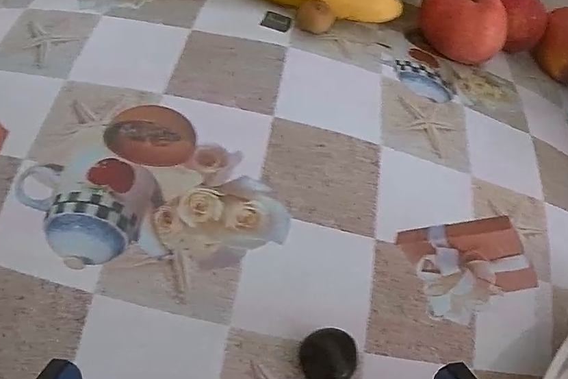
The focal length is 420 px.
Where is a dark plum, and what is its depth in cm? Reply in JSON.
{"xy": [327, 358], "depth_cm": 17.2}
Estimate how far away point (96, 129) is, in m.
0.22
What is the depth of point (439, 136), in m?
0.25
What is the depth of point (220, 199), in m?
0.21
